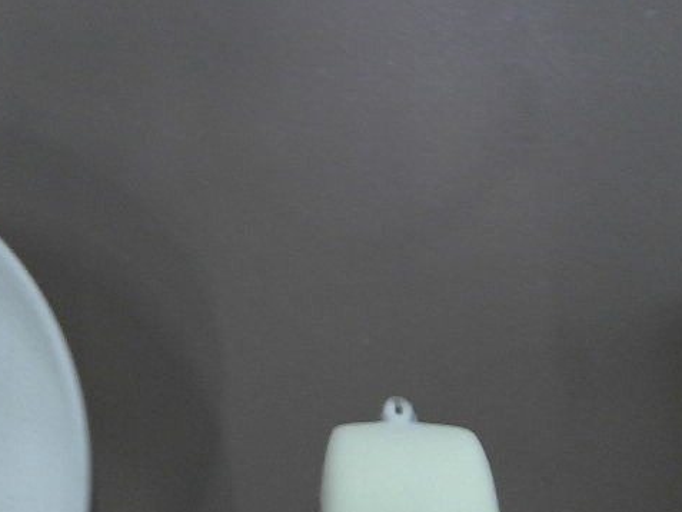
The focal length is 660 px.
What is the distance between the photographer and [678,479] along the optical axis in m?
0.218

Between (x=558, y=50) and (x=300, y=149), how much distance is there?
99 mm

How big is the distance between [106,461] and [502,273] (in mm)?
146

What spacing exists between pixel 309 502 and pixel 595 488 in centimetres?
9.4

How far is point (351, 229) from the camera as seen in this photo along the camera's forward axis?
0.750 ft

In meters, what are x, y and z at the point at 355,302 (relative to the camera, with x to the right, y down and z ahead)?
(0.005, 0.016, 0.226)

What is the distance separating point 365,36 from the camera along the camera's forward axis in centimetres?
23.4

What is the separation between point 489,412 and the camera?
0.222 m

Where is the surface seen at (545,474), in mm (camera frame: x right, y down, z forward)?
(67, 71, 220)

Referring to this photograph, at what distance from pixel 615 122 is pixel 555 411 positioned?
0.102 metres

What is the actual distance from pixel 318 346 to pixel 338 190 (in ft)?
0.177

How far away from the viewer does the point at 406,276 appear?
227 millimetres

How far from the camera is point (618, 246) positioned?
226mm

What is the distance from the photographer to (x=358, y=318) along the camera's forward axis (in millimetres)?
226

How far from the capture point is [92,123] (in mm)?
233

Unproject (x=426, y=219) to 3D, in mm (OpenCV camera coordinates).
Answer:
(30, -13, 228)

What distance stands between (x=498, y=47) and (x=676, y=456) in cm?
15.1

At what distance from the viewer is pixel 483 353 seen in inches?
8.82
